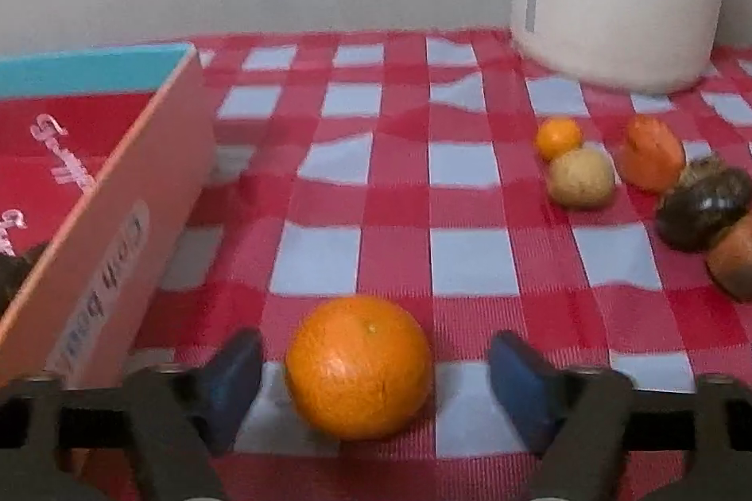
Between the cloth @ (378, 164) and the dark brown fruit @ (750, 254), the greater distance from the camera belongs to the cloth.
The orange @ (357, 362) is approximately 3.8 centimeters in width.
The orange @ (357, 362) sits 14.2 centimeters from the camera.
